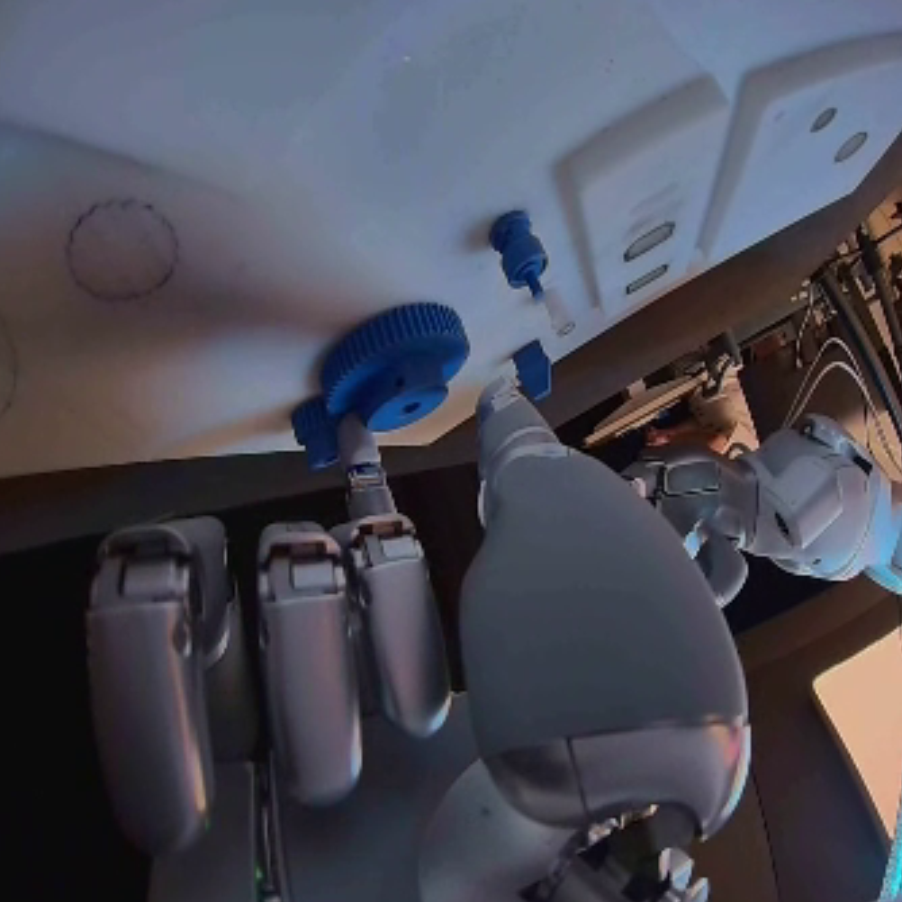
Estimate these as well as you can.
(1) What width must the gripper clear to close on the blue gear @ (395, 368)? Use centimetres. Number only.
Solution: 5.4
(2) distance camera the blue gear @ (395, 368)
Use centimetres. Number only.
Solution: 12.3
